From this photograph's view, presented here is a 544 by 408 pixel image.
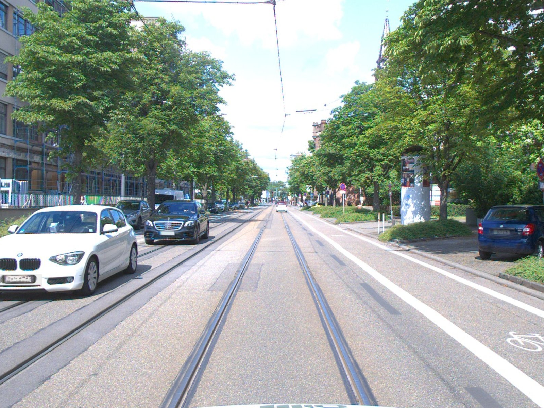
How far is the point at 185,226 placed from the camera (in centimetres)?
1935

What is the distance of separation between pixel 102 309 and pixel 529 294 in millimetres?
7275

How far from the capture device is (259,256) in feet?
51.1

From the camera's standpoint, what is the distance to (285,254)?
52.7ft

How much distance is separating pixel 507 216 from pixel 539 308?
27.8 ft

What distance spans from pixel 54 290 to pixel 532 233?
11.6 meters

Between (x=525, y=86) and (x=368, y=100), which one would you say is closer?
(x=525, y=86)

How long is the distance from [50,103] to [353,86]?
29281mm

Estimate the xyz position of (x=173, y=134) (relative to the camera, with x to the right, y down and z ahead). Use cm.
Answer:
(-665, -452, 3722)

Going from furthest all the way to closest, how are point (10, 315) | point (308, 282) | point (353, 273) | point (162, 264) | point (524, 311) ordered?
point (162, 264)
point (353, 273)
point (308, 282)
point (524, 311)
point (10, 315)

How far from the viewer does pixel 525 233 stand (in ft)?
45.9

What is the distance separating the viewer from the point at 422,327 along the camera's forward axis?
6.86m

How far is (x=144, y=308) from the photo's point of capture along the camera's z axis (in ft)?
25.4

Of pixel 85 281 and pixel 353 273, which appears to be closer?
pixel 85 281

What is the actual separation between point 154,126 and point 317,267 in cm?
2162

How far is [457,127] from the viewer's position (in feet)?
94.3

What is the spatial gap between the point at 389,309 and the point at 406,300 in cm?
100

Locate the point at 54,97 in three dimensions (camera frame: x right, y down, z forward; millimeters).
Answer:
(-8716, -4056, 21978)

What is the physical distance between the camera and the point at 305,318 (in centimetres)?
724

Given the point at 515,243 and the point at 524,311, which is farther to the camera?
the point at 515,243

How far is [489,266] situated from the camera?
44.8 ft

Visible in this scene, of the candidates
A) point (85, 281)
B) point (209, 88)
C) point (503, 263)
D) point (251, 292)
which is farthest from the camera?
point (209, 88)

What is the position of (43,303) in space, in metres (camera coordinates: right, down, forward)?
(-3.44, 1.43, 8.26)
